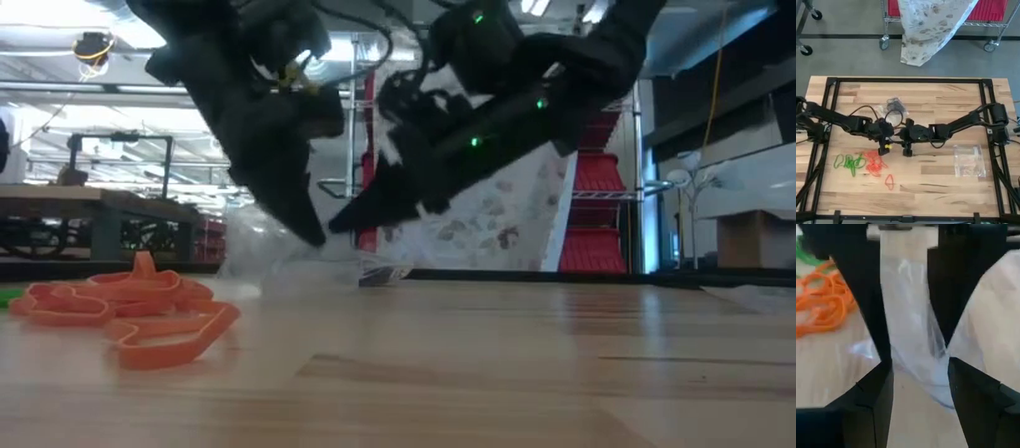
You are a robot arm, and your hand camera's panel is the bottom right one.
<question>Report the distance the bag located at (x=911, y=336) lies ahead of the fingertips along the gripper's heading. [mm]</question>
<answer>81</answer>
